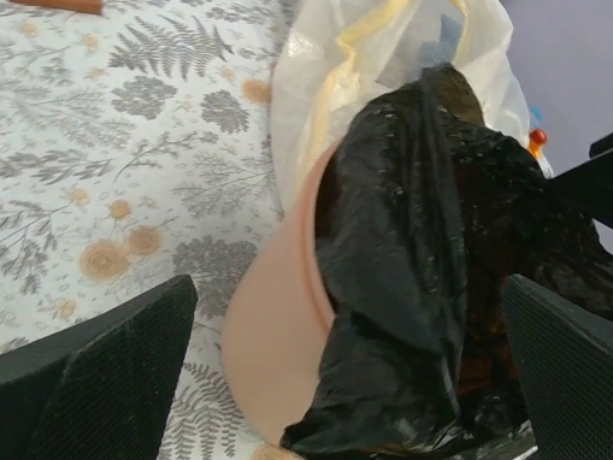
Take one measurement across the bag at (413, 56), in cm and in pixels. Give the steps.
Actual size ≈ 29.4 cm
Opposite edges: (272, 94), (511, 31)
Size in pixels = √((511 − 272)² + (94 − 31)²) = 247 px
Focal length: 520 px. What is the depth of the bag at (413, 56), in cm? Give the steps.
Depth = focal length × actual size ÷ size in pixels = 520 × 29.4 ÷ 247 = 61.9 cm
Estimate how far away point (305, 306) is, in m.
0.29
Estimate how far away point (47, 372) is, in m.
0.08
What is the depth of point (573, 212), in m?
0.39
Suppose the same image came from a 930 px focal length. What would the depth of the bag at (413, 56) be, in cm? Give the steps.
Depth = focal length × actual size ÷ size in pixels = 930 × 29.4 ÷ 247 = 110.7 cm
